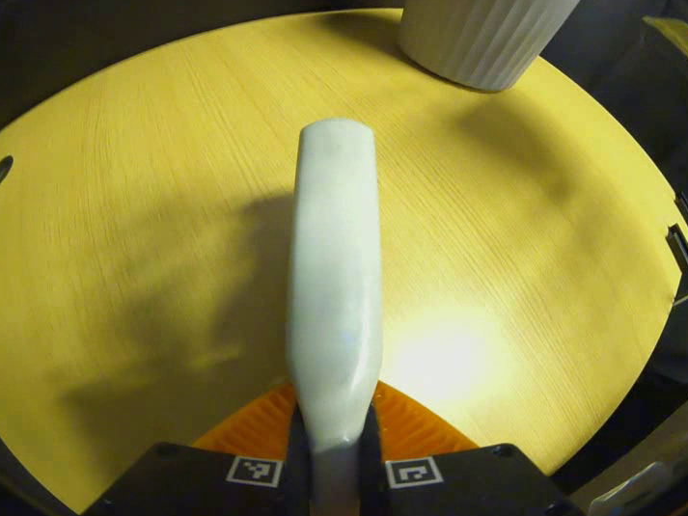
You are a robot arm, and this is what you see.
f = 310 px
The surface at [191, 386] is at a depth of 145mm.
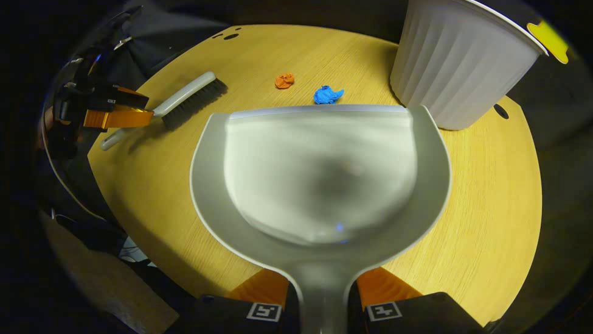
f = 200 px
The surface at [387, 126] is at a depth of 171mm.
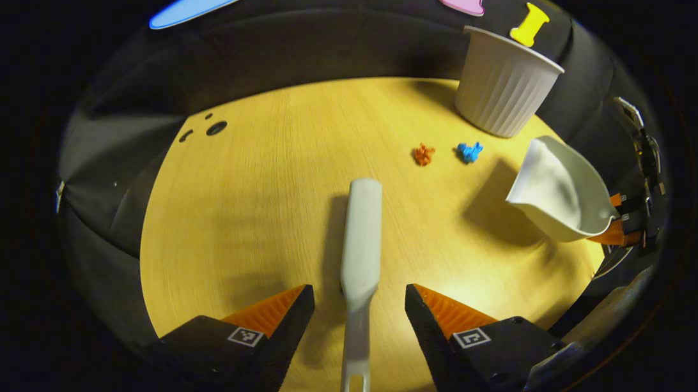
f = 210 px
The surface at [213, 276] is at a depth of 194mm.
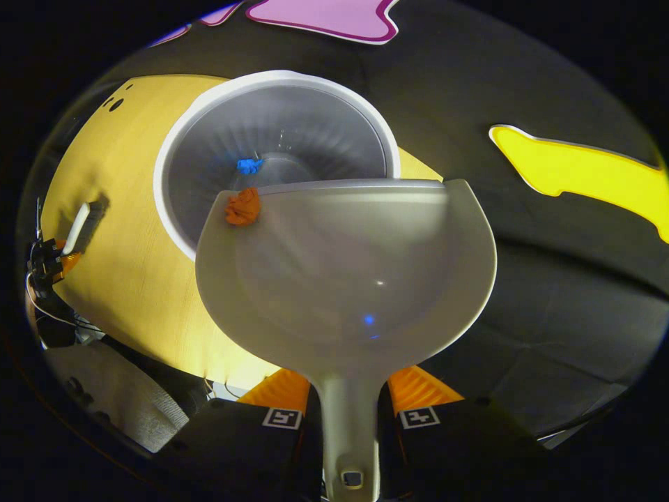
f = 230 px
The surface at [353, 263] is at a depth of 173mm.
